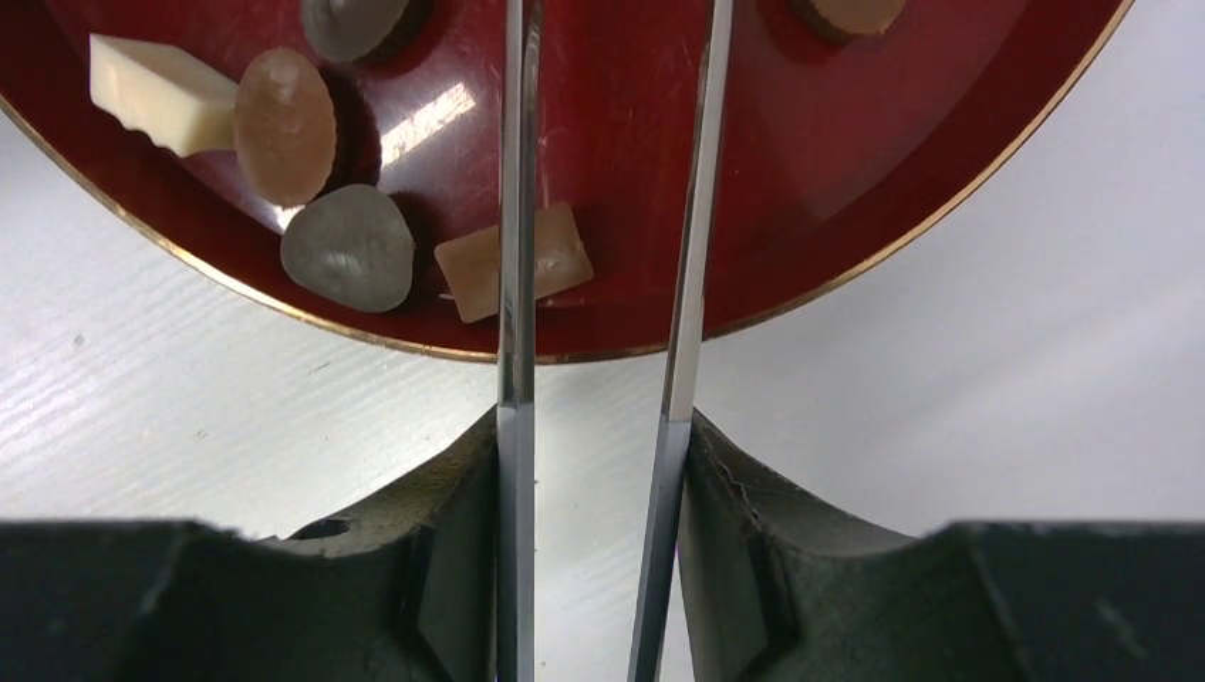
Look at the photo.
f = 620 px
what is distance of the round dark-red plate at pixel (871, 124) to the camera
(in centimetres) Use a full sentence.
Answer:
From where the picture was taken, the round dark-red plate at pixel (871, 124) is about 16.3 centimetres away.
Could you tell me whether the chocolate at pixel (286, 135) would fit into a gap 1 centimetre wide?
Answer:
no
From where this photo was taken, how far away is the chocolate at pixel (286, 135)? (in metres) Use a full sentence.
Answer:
The distance from the camera to the chocolate at pixel (286, 135) is 0.147 metres.
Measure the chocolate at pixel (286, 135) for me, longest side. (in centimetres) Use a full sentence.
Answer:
The longest visible dimension of the chocolate at pixel (286, 135) is 3.7 centimetres.
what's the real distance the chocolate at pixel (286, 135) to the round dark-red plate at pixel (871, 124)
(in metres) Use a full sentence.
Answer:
Measured point to point, the chocolate at pixel (286, 135) and the round dark-red plate at pixel (871, 124) are 0.149 metres apart.
